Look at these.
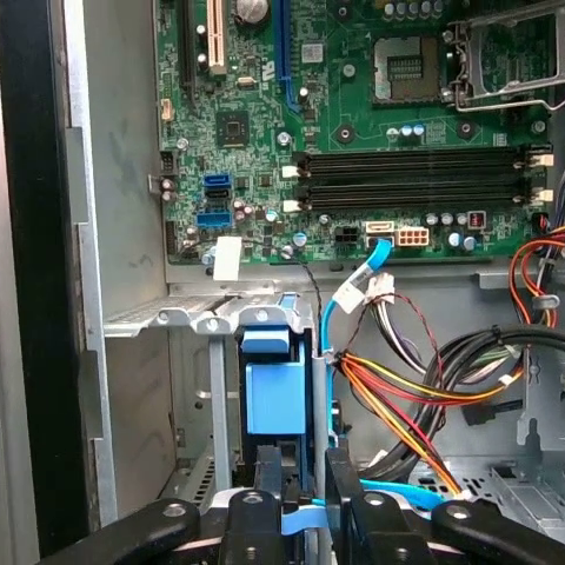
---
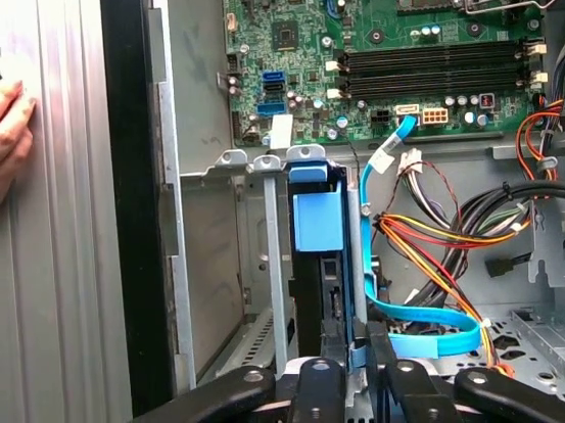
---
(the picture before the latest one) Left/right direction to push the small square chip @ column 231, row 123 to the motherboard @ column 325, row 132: right.
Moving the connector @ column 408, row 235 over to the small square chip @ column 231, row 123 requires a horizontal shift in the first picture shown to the left.
